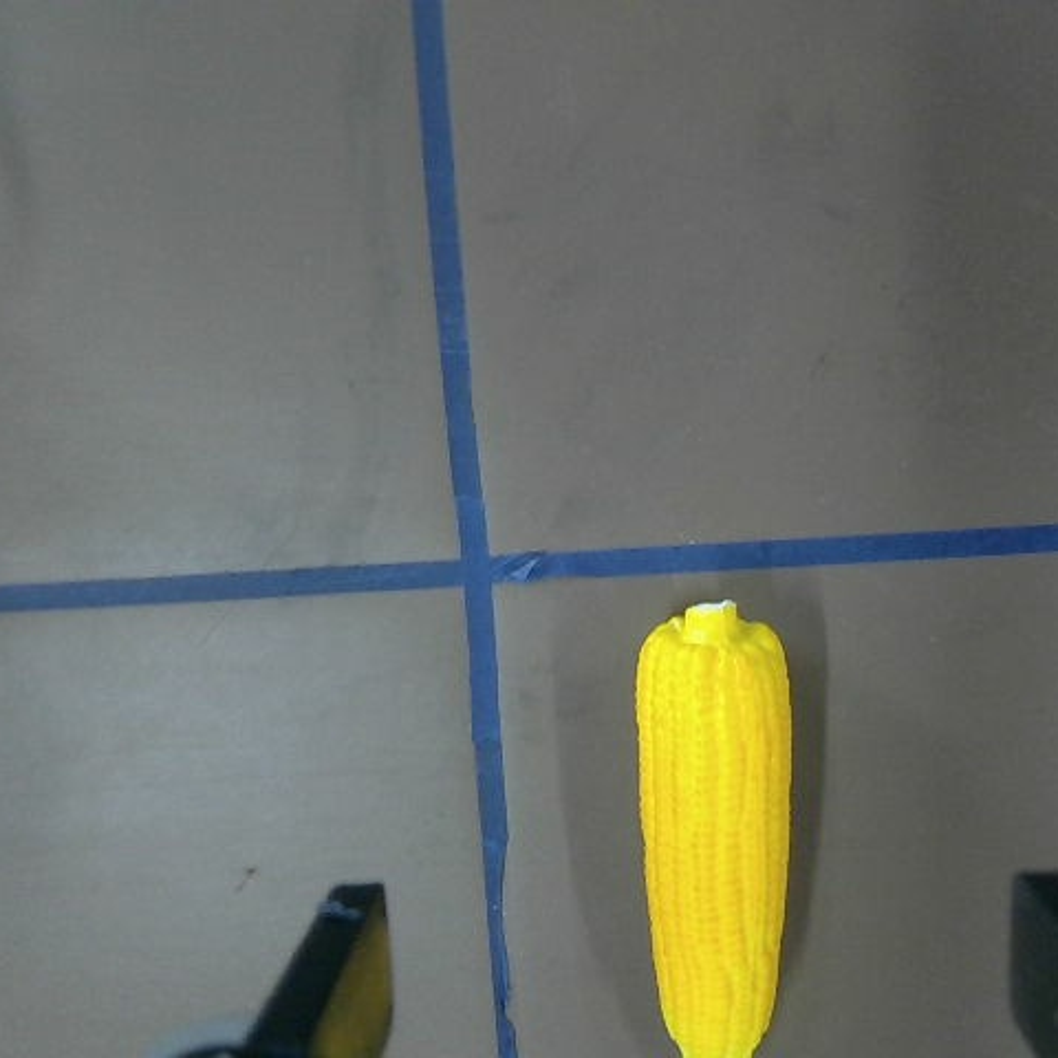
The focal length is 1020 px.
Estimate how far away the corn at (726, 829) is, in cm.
33.5
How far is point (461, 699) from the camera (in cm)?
36.6
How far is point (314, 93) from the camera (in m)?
0.331
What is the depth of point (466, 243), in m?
0.338
